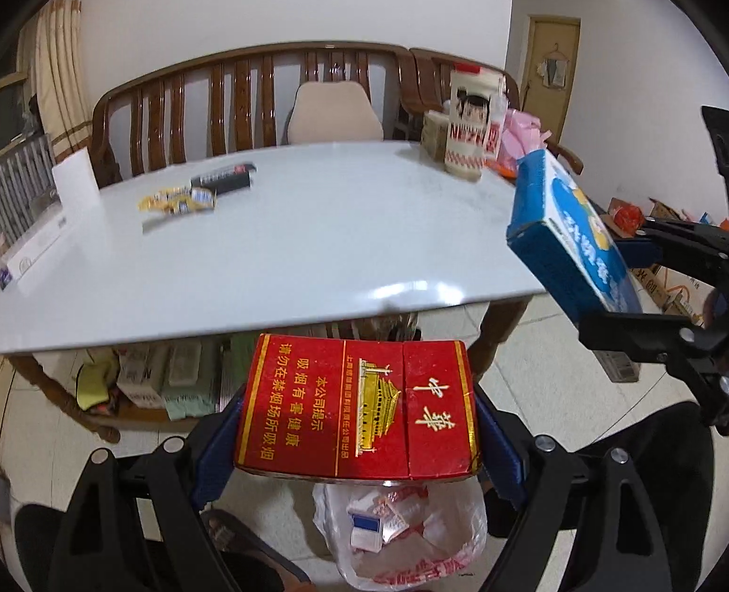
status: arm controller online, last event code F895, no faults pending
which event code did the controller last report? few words event code F895
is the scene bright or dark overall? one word bright
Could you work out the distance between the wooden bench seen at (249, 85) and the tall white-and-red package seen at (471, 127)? 122.2 cm
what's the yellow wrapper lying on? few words on the white table
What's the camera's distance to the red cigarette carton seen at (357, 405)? 9.6 cm
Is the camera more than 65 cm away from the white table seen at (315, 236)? no
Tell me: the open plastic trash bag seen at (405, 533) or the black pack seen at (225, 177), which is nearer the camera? the black pack
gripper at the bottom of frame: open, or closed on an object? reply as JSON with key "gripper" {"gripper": "closed"}
